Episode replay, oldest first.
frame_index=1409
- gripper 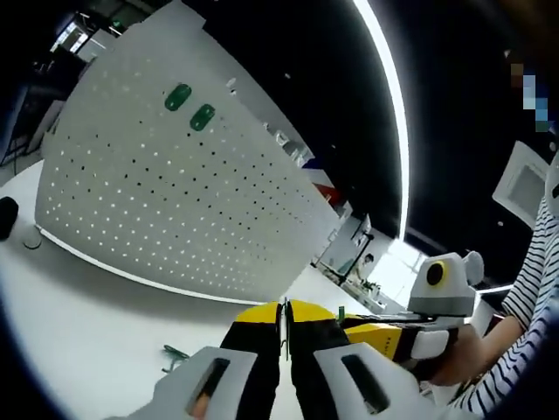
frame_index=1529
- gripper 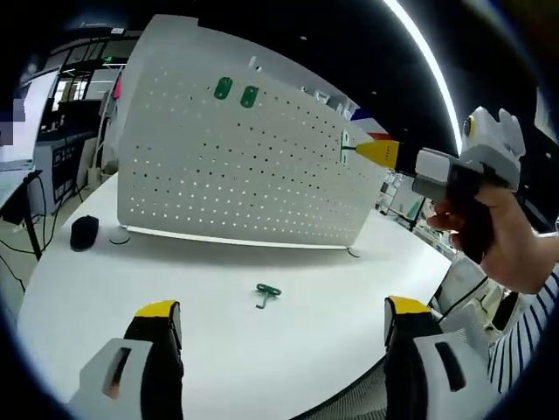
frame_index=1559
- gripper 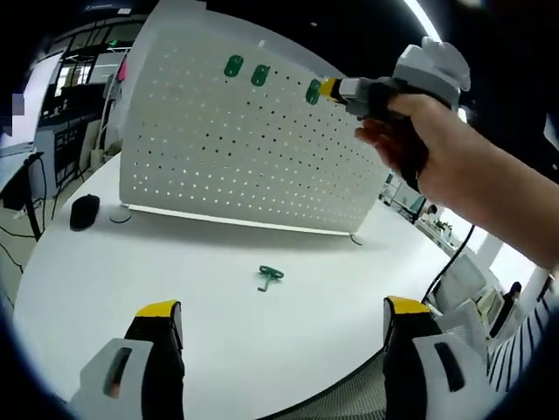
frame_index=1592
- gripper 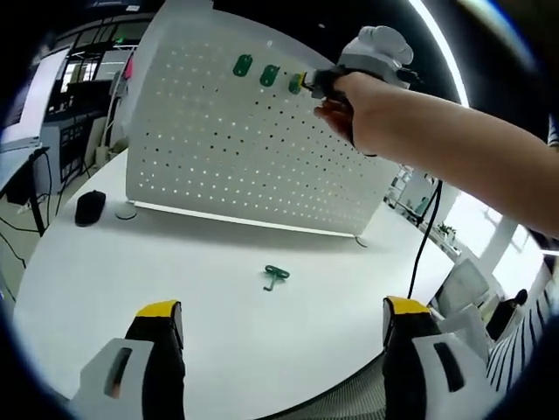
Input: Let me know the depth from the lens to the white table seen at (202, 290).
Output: It's roughly 0.23 metres from the lens.
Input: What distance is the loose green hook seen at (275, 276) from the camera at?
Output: I'd estimate 0.31 metres.
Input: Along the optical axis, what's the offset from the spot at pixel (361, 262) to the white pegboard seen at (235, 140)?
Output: My estimate is -0.16 metres.
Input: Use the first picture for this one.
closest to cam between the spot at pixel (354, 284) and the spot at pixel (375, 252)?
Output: Should be the spot at pixel (354, 284).
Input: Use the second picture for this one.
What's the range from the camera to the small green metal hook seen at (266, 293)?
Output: 0.31 metres, roughly.
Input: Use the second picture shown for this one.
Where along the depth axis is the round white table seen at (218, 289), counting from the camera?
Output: It's roughly 0.28 metres from the lens.
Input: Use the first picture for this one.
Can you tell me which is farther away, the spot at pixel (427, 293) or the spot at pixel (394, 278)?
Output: My answer is the spot at pixel (394, 278).
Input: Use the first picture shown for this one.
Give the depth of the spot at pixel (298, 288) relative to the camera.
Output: It's roughly 0.95 metres from the lens.
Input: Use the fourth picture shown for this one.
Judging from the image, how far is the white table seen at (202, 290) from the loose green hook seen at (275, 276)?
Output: Somewhere around 0.13 metres.
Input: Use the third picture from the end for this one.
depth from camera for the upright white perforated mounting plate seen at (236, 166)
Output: Approximately 0.35 metres.
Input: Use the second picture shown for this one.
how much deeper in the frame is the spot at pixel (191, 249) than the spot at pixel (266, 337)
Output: Looks like 0.12 metres.
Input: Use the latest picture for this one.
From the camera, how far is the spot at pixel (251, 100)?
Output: Looks like 0.28 metres.
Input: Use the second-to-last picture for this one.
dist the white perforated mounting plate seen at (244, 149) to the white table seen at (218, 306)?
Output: About 0.28 metres.
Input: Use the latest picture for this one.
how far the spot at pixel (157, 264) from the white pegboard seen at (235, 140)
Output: They're about 0.25 metres apart.
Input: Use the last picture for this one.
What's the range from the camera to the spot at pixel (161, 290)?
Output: 0.20 metres, roughly.
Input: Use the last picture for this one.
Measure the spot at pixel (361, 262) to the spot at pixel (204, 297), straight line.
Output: About 0.42 metres, straight-line.
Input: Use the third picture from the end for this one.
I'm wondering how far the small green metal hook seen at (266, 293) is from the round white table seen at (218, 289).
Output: 0.09 metres or so.
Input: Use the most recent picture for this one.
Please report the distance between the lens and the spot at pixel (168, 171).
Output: 0.30 metres.
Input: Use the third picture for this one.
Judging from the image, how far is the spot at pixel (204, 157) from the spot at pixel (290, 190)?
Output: About 0.21 metres.
